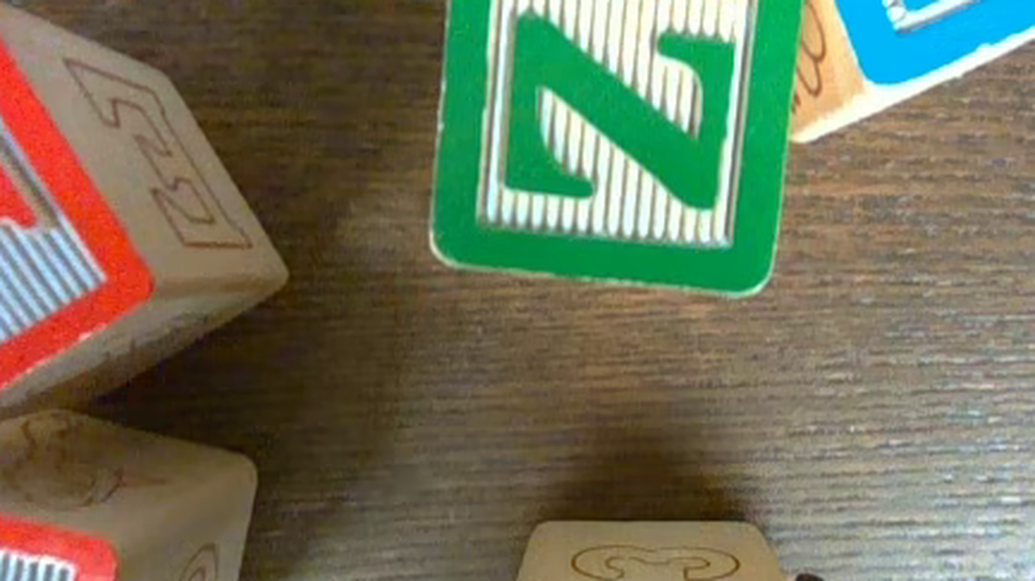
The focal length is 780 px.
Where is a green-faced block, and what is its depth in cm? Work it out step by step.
Pixel: (620, 27)
Edge pixels: (445, 88), (788, 122)
Span in the image = sqrt((788 - 445)**2 + (122 - 88)**2) = 345 px
Actual span ~ 3.0 cm
Depth = focal length * actual span / span in the image = 780 * 3.0 / 345 = 6.8 cm
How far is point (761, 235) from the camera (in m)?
0.069
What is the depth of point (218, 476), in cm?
9.1
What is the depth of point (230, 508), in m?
0.093
